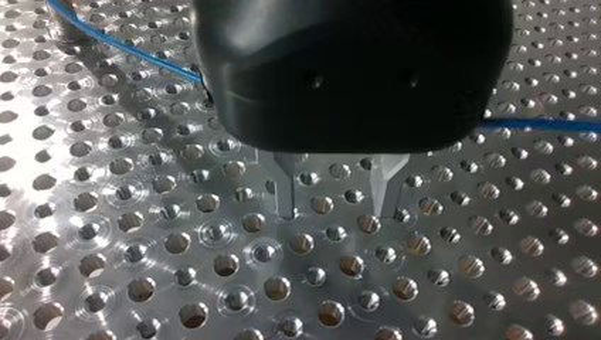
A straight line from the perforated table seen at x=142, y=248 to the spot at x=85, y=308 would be 2.6 cm long.
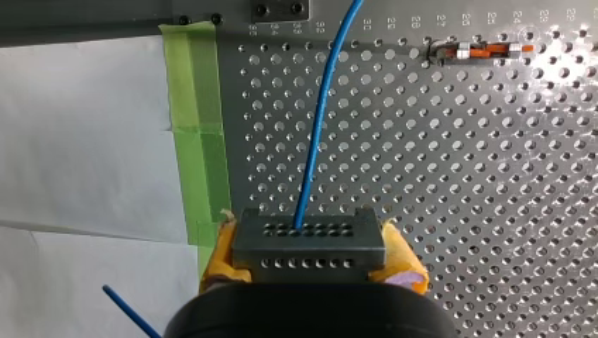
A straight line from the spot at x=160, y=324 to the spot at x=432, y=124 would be 36.5 cm long.
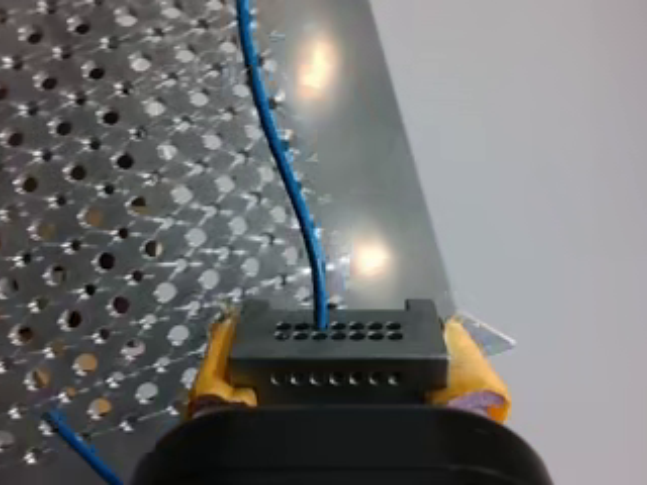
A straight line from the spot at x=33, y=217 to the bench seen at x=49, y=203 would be 0.9 cm long.
